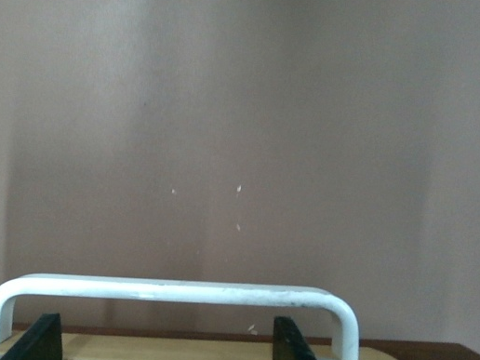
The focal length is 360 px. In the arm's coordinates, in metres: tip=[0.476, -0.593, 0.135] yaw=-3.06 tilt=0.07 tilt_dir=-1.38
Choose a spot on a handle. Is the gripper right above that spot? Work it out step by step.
Handle: pixel (167, 291)
Spot straight below the gripper: (179, 268)
Error right in the picture ≈ 0.001 m
Error up in the picture ≈ 0.022 m (measured in the arm's xy plane; from this camera angle, the point appears below the landing spot)
Picture right, in the arm's axes = (cos(yaw), sin(yaw)) = (cos(-3.06), sin(-3.06)) = (-0.997, -0.082)
Picture up, in the arm's axes = (-sin(yaw), cos(yaw)) = (0.082, -0.997)
Move = error right × picture right + error up × picture up = 0.001 × (-0.997, -0.082) + 0.022 × (0.082, -0.997) = (0.001, -0.022) m
Goal = tip + move = (0.476, -0.593) + (0.001, -0.022) = (0.477, -0.615) m
Distance to move = √(0.001² + (-0.022)²) = 0.022 m
Lined up (within 0.02 m)? 0.022 ≥ 0.02, so no
